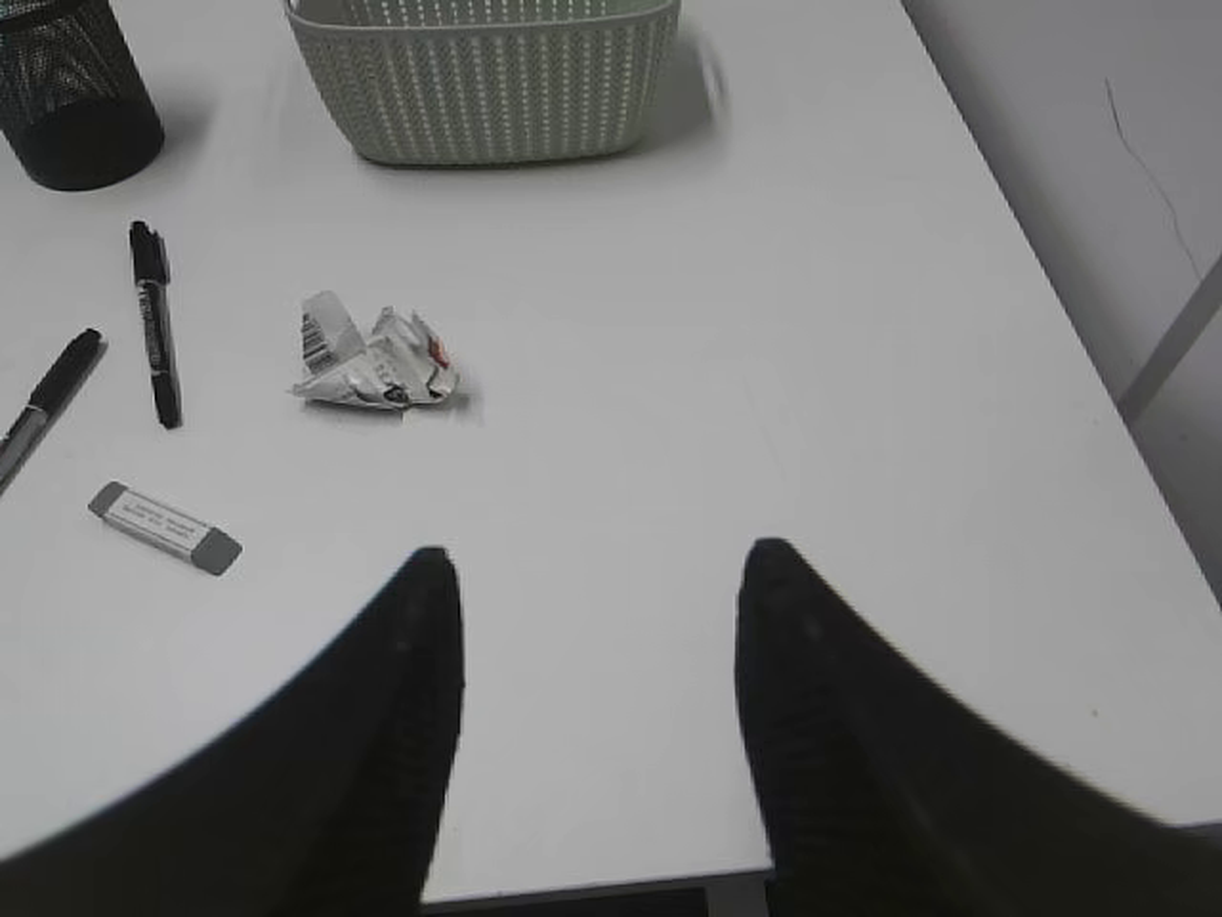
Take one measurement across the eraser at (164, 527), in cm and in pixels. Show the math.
Real size ≈ 6.2 cm
Endpoints: (96, 495), (234, 561)
Apparent size = √((234 − 96)² + (561 − 495)²) = 153 px
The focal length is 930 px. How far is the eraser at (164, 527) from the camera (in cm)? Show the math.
Depth = focal length × real size ÷ apparent size = 930 × 6.2 ÷ 153 = 37.7 cm
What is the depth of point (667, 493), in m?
0.384
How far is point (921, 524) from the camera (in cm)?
37.6
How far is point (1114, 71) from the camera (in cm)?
45.8
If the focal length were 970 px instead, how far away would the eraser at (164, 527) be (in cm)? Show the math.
Depth = focal length × real size ÷ apparent size = 970 × 6.2 ÷ 153 = 39.3 cm
